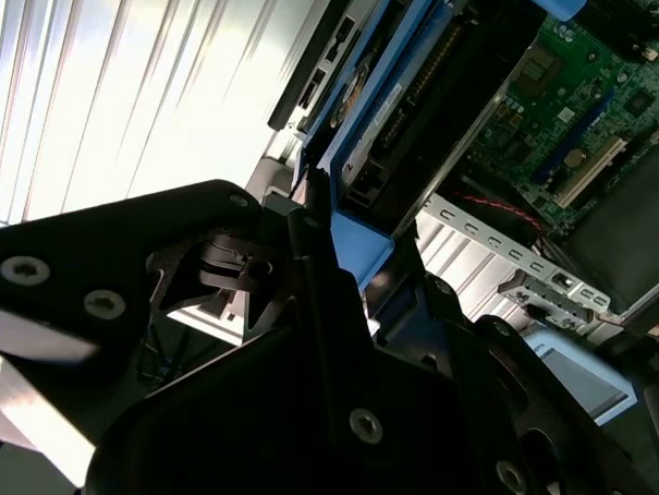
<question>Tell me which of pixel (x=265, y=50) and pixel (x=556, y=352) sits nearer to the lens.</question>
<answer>Pixel (x=265, y=50)</answer>
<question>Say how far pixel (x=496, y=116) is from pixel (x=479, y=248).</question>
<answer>166 mm</answer>
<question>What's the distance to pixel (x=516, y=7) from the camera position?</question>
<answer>118 mm</answer>
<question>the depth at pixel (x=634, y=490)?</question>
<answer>85 mm</answer>
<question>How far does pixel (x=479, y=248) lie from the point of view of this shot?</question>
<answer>530 mm</answer>
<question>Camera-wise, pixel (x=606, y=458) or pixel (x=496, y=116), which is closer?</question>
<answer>Pixel (x=606, y=458)</answer>
